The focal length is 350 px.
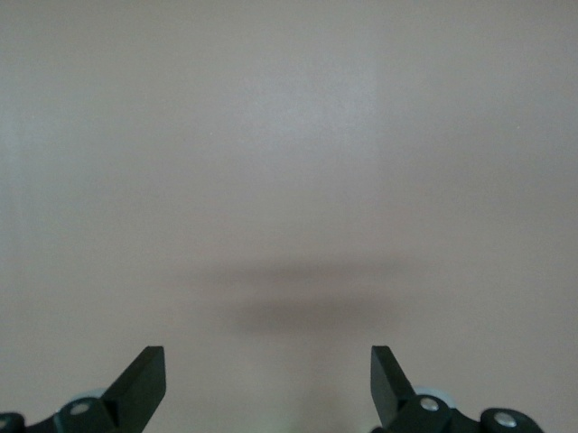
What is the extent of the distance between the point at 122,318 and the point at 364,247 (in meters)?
0.45

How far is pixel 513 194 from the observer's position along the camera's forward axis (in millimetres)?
558

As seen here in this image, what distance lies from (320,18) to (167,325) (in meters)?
0.57

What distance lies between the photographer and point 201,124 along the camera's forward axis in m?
0.57

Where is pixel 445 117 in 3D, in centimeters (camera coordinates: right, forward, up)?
(24.1, 54.6, 16.1)

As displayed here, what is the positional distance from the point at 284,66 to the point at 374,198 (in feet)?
0.84

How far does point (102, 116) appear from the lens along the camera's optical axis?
0.58m

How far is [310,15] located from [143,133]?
12.98 inches

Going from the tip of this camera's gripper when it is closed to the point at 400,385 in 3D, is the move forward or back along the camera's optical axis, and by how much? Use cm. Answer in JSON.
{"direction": "back", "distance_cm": 4.5}

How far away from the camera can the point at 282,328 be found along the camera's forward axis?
24.28 inches

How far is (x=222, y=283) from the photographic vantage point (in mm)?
609

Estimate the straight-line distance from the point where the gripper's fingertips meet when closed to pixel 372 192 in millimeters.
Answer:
445

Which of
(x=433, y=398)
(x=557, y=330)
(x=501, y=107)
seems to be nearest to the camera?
(x=433, y=398)

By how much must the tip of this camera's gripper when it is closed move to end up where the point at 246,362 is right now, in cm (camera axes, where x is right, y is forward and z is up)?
(-7.2, 46.4, -19.3)

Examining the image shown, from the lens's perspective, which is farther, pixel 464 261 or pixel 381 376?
pixel 464 261

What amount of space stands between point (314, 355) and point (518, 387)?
35.4 centimetres

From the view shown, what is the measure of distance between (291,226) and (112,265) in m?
0.32

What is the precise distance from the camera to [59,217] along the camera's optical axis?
606mm

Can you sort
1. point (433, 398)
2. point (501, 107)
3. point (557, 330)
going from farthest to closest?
point (557, 330) → point (501, 107) → point (433, 398)

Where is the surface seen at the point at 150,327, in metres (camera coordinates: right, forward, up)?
(-0.253, 0.623, -0.191)

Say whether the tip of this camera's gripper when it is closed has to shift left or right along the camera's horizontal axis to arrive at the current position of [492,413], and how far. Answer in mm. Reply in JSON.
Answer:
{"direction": "right", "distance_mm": 69}

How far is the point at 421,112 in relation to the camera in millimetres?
548

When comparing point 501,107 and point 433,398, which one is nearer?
point 433,398

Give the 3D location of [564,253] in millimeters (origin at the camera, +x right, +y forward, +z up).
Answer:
(448, 568, -55)

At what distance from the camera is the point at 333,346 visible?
24.20 inches

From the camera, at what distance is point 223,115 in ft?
1.86

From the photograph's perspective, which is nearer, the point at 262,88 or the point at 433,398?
the point at 433,398
